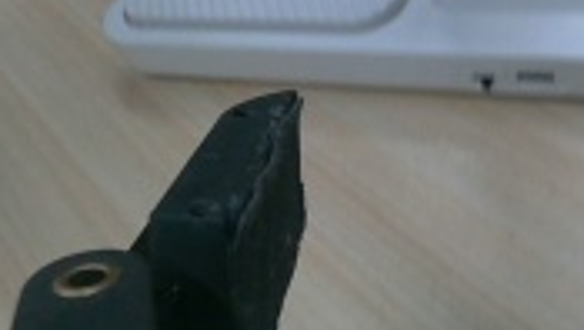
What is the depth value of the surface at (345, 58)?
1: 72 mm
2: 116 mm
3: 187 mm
3
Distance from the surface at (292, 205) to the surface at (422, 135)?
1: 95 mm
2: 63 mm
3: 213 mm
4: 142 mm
1
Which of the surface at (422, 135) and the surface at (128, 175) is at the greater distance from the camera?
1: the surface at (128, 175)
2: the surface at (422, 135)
1
